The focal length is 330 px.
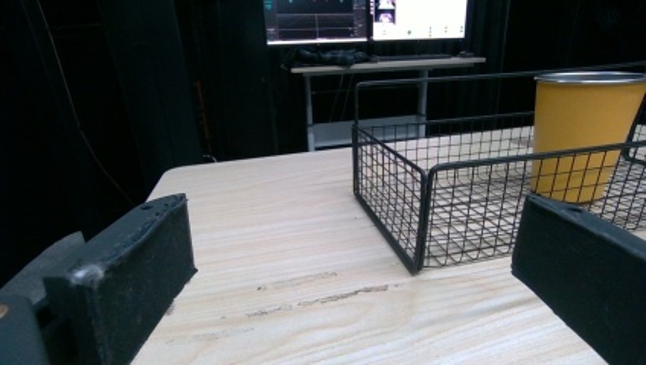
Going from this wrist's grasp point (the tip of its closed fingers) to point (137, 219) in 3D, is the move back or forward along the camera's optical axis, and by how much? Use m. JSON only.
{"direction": "back", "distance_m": 0.046}

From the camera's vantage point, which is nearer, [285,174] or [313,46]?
[285,174]

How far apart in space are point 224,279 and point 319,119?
1897 mm

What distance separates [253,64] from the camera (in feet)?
5.698

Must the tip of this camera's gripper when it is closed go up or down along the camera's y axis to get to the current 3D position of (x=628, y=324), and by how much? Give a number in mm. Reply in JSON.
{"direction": "down", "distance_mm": 17}

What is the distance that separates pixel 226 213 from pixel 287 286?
141 millimetres

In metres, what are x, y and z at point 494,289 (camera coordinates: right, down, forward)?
(0.111, 0.069, 0.213)

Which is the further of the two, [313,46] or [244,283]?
[313,46]

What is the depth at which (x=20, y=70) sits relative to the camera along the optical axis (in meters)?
1.089

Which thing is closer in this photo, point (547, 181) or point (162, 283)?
point (162, 283)

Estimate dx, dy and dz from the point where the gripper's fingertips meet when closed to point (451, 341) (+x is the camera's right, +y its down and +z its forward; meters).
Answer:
(0.060, 0.078, 0.064)

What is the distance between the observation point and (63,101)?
3.788 ft

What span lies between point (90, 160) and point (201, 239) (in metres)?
1.257

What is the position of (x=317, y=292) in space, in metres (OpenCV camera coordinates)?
(-0.004, 0.073, 0.220)

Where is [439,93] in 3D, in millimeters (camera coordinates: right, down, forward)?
(671, -516, 1904)

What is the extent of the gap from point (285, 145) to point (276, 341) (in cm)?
187.3

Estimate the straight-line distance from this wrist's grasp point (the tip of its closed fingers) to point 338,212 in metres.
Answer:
0.218

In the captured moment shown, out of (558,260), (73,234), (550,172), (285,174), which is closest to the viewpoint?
(558,260)

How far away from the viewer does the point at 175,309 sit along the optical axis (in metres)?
0.212

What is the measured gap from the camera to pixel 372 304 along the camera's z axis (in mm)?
207

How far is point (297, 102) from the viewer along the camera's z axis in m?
1.944

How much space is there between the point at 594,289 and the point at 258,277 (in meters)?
0.210

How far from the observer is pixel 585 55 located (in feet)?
6.036

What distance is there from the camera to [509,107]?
1.918 meters

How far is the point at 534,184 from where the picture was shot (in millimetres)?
324

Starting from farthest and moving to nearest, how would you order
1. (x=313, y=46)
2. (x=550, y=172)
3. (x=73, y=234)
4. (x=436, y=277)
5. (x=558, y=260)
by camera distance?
1. (x=313, y=46)
2. (x=73, y=234)
3. (x=550, y=172)
4. (x=436, y=277)
5. (x=558, y=260)

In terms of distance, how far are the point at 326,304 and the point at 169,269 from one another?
0.154 meters
